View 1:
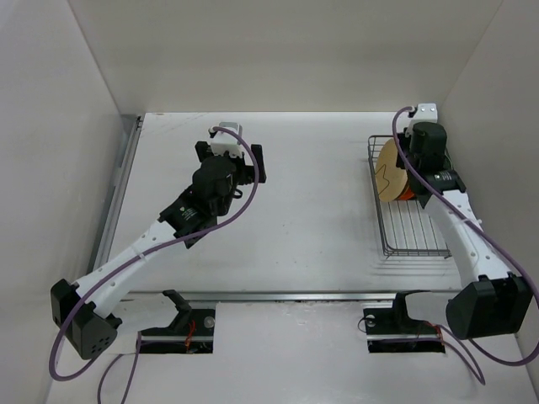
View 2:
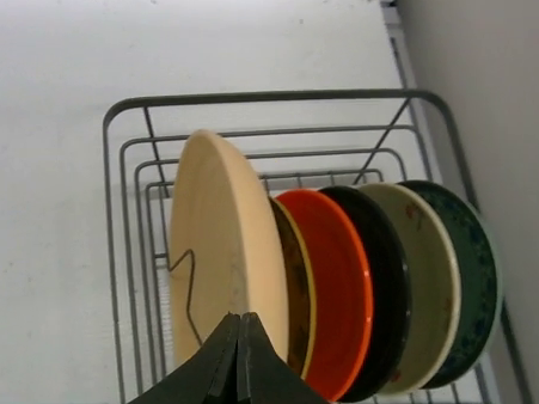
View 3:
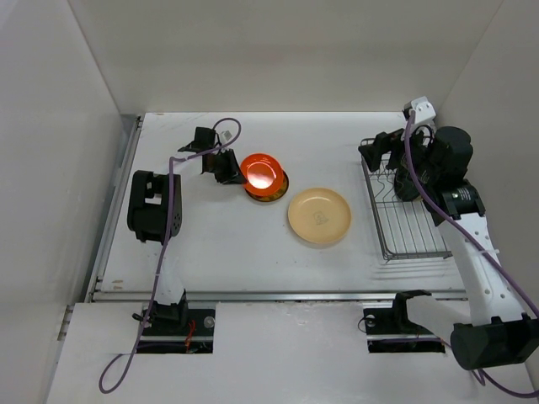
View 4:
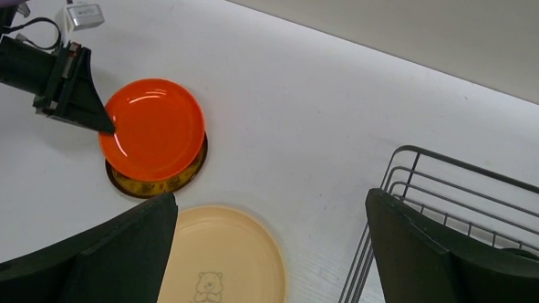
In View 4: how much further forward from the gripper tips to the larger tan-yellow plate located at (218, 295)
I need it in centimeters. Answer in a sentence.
Looking down the gripper's axis, the fingertips are behind the larger tan-yellow plate located at (218, 295) by 6.6 cm.

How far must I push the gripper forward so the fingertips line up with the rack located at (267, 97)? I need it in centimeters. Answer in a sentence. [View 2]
Ignoring sideways offset, the rack located at (267, 97) is ahead of the fingertips along the gripper's pointing direction by 23.8 cm.

